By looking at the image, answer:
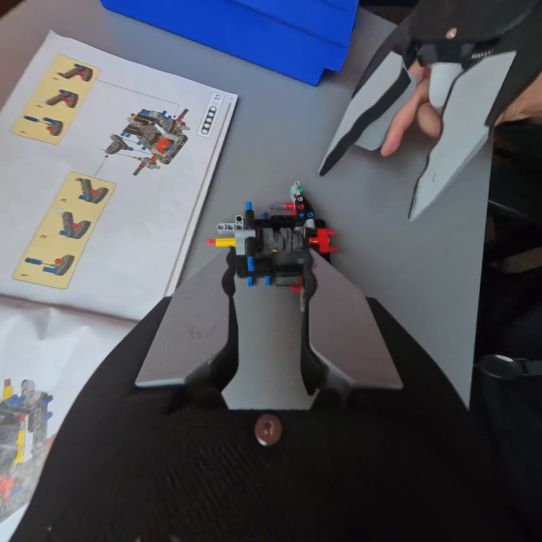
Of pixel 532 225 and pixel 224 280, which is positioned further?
pixel 532 225

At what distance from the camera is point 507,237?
42.3cm

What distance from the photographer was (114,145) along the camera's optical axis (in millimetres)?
216

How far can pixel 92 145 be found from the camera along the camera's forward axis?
0.213 m

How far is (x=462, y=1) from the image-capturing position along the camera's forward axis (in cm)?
14.7

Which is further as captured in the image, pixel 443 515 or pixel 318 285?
pixel 318 285

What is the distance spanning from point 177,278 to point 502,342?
1.133 feet

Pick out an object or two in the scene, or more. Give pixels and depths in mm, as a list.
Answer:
- blue bin (264,35): 247 mm
- grey table (387,293): 228 mm
- open instruction booklet (117,176): 209 mm

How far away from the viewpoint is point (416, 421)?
5.5 cm

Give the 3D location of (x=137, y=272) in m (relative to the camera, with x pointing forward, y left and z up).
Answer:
(0.190, 0.112, -0.001)

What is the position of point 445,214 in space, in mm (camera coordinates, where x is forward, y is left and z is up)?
(267, -204, 67)

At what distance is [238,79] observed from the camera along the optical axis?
0.269m

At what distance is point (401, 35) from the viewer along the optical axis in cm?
17.5

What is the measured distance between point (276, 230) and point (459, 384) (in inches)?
8.94

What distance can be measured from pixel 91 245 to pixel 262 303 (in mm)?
152

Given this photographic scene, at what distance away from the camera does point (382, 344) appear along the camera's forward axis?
7.3cm

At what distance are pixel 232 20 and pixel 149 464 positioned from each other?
36.4cm

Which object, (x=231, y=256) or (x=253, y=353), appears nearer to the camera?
(x=231, y=256)
